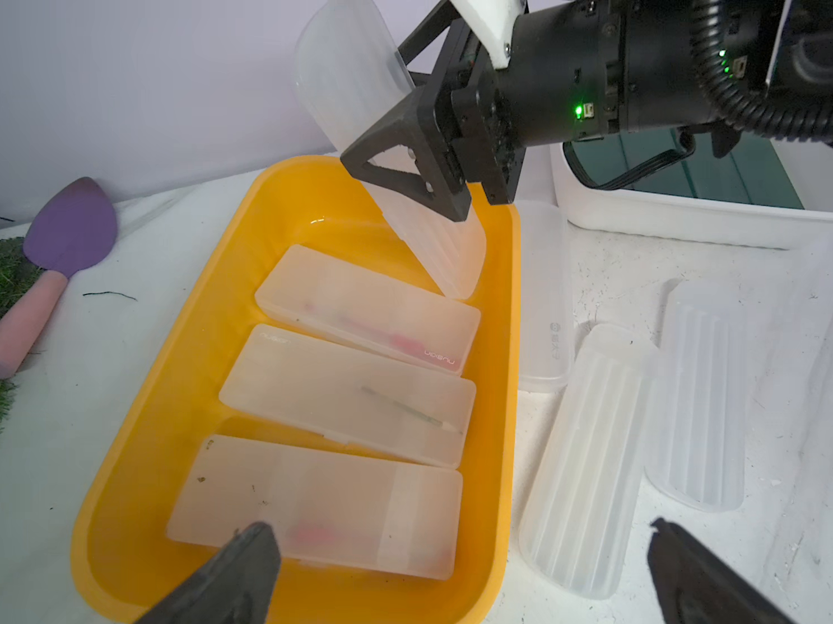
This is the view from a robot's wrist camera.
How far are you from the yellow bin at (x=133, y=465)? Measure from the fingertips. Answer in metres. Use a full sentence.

The gap between the jaw tips and the yellow bin at (x=133, y=465) is about 0.252 metres.

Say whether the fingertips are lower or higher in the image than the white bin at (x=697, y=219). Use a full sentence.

In the image, the fingertips appear lower than the white bin at (x=697, y=219).

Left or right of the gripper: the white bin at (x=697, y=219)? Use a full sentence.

To center on the white bin at (x=697, y=219), the arm must translate right.

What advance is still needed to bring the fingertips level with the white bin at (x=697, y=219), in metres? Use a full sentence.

Looking down the gripper's axis, the fingertips are behind the white bin at (x=697, y=219) by 0.354 metres.

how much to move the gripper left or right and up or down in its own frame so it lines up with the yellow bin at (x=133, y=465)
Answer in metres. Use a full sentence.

In the gripper's frame, pointing the fingers straight at the yellow bin at (x=133, y=465) calls for a shift of 0.209 metres left and 0.087 metres down.

